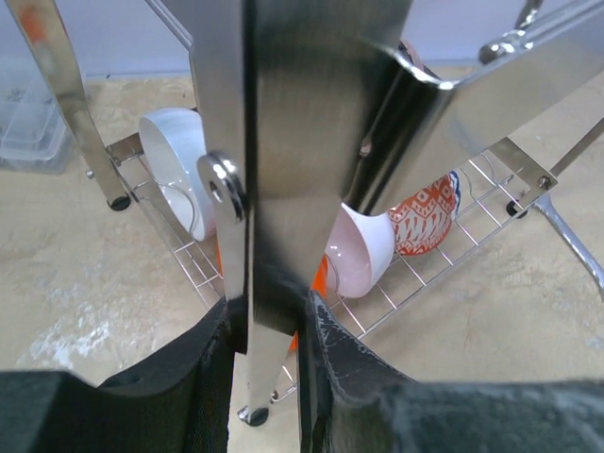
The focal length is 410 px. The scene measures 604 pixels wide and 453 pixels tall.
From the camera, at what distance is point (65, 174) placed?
44.8 cm

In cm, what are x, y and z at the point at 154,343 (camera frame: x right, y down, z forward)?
(-13.8, 10.9, 37.3)

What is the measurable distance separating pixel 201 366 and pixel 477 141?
7.6 centimetres

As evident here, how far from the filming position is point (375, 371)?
0.255 ft

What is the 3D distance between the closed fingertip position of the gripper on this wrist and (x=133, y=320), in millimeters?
284

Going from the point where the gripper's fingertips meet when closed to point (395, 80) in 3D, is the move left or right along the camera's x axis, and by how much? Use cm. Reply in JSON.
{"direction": "right", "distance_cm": 2.6}

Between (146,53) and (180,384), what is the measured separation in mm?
559

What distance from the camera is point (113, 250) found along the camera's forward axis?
41.2 centimetres

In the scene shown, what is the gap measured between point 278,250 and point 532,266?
456mm

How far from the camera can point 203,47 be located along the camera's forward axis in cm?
6.3

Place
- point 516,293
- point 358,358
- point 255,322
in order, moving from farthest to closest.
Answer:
1. point 516,293
2. point 255,322
3. point 358,358

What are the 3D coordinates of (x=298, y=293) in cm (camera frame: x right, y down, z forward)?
(-0.1, 1.9, 11.7)

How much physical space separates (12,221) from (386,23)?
0.473m

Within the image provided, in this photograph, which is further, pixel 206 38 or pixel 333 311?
pixel 333 311

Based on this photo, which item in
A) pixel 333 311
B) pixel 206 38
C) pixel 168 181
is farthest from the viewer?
pixel 333 311

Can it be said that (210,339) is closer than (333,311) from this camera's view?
Yes

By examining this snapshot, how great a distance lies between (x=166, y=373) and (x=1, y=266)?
414 millimetres

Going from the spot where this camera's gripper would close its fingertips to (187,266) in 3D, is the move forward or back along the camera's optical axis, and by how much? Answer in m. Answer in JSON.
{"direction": "forward", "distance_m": 0.260}

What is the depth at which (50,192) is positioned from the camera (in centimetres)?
43.5

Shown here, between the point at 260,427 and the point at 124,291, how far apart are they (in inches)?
7.20

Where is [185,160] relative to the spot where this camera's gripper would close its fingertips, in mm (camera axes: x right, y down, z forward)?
(-76, -74, 149)

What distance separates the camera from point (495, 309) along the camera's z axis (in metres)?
0.430

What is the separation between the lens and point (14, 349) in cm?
35.5

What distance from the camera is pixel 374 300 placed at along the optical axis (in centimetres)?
41.9

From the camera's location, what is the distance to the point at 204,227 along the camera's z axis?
33.3cm

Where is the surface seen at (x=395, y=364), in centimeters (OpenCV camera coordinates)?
(9.0, 13.3, 39.0)

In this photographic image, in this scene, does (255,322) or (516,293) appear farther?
(516,293)
